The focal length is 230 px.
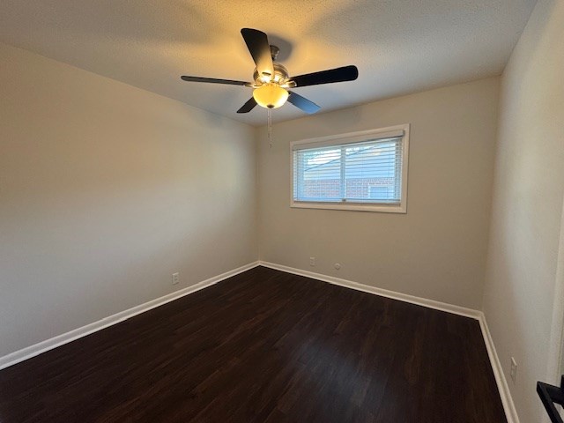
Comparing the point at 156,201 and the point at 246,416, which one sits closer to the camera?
the point at 246,416

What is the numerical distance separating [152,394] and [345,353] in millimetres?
1448

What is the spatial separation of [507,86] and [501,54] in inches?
10.6

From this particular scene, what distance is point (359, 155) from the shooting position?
3.02 metres

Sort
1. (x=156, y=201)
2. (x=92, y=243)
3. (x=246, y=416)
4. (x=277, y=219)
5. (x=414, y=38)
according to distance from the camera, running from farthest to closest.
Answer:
1. (x=277, y=219)
2. (x=156, y=201)
3. (x=92, y=243)
4. (x=414, y=38)
5. (x=246, y=416)

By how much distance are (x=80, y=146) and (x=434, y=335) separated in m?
3.69

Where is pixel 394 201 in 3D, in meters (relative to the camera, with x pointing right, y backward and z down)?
(1.38, -2.78, -0.12)

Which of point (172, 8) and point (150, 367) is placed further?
point (150, 367)

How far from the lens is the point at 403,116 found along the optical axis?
2.64 meters

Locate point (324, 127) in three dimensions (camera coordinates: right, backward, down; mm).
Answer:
(614, -3242, -1209)

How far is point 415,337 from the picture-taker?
6.82 ft

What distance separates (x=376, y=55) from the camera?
186cm

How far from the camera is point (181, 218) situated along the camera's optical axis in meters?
2.91

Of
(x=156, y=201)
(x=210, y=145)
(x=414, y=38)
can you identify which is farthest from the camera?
(x=210, y=145)

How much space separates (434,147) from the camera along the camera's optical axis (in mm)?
2490

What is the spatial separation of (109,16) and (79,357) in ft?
8.32

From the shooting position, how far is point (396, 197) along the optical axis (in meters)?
2.77

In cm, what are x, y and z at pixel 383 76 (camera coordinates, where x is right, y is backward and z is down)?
(99, -220, -132)

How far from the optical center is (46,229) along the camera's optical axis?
1905 mm

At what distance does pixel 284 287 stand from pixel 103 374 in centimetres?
201

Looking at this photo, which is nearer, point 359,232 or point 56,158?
point 56,158

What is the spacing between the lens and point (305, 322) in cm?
233

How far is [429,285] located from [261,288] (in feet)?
6.77
